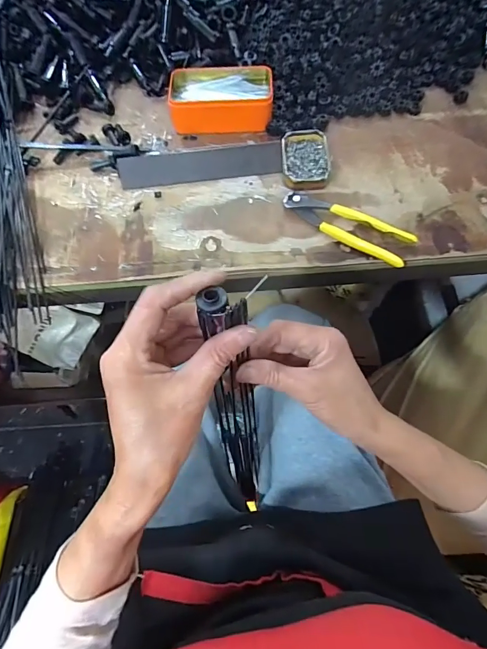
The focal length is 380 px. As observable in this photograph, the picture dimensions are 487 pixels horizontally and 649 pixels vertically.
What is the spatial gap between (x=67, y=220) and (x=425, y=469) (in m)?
0.49

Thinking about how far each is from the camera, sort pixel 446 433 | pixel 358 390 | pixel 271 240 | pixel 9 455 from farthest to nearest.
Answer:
pixel 9 455
pixel 446 433
pixel 271 240
pixel 358 390

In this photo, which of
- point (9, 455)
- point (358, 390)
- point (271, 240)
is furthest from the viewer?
point (9, 455)

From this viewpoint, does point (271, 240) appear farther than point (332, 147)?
No

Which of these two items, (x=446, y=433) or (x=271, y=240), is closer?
(x=271, y=240)

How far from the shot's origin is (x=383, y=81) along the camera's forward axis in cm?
54.6

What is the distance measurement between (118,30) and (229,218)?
0.37 metres

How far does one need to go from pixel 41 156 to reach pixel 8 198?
0.09 m

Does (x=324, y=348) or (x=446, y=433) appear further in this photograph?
(x=446, y=433)

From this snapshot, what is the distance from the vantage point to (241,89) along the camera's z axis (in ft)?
1.80

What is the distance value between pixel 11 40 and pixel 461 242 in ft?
2.30

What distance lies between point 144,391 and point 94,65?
582 mm

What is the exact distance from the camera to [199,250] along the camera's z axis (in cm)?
47.3

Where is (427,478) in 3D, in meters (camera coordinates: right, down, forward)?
(0.153, 0.128, 0.318)

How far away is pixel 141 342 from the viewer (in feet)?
0.74

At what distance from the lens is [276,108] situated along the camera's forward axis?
537 mm

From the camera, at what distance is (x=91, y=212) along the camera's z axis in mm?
502

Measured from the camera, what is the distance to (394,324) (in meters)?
1.22

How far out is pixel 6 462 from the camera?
3.618 ft

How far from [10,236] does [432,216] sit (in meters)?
0.52

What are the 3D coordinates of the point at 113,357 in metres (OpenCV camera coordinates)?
(-0.078, 0.019, 0.228)

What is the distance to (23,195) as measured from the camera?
49.9 cm

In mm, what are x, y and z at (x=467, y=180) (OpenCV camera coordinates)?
(285, -183, 488)
